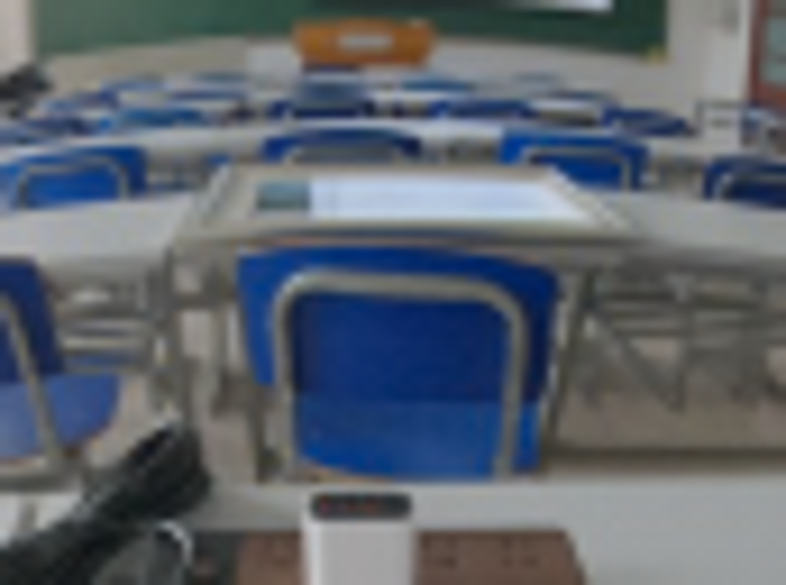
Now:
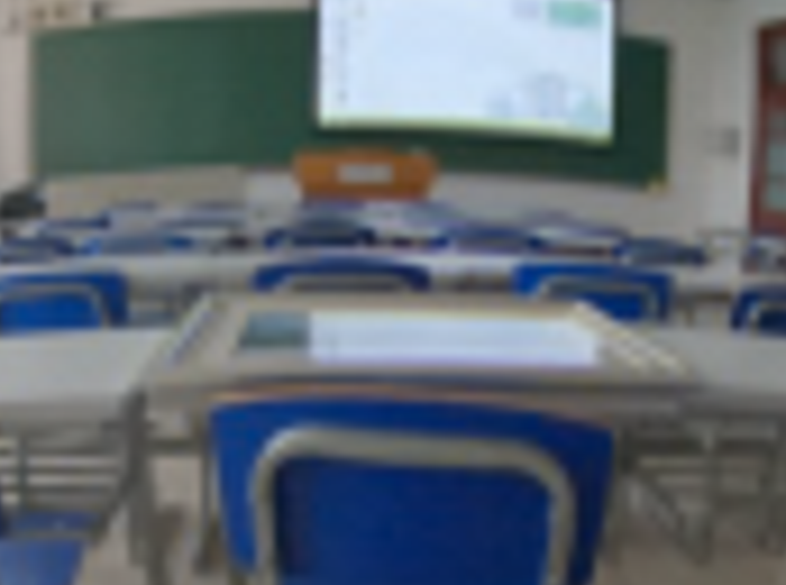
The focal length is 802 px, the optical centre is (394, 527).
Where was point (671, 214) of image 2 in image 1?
[669, 83]
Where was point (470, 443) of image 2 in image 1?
[443, 281]
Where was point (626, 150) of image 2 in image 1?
[625, 20]
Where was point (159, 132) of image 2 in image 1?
[159, 7]
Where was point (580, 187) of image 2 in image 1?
[578, 54]
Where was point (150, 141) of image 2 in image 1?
[150, 16]
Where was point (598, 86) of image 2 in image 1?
out of view
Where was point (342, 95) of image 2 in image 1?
out of view
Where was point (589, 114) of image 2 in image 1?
out of view
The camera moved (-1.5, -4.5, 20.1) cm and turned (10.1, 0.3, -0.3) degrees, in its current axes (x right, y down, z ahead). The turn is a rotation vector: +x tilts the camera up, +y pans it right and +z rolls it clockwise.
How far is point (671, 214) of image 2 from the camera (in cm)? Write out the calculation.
Match in image 1: (669, 83)
Lens distortion: too large to triangulate
Estimated depth ≈ 667.3 cm
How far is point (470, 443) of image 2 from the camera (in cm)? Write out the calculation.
Match in image 1: (443, 281)
Lens distortion: too large to triangulate
Estimated depth ≈ 69.6 cm
